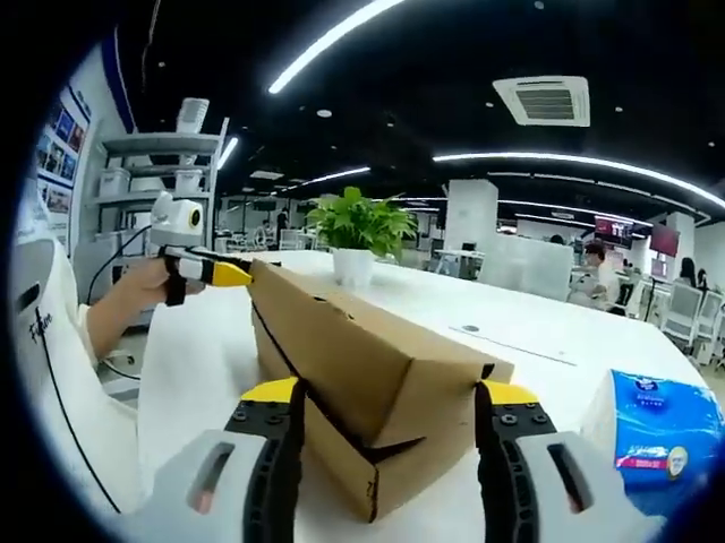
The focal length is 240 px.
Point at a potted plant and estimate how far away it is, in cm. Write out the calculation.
Pixel: (358, 226)
Edges: (331, 246), (407, 213)
Span in the image = √((407 − 331)² + (246 − 213)²) = 83 px
Physical span ≈ 28.2 cm
Depth = focal length × physical span ÷ span in the image = 240 × 28.2 ÷ 83 = 81.5 cm
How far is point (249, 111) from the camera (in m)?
2.345
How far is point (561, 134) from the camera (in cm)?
199.8
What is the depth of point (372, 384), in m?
0.090
